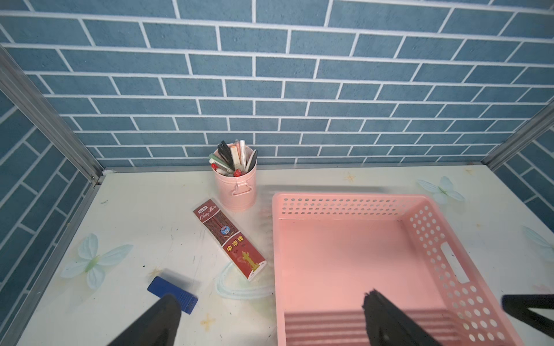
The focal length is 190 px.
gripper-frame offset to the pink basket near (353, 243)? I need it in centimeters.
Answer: right 18.1cm; down 21.1cm; forward 26.3cm
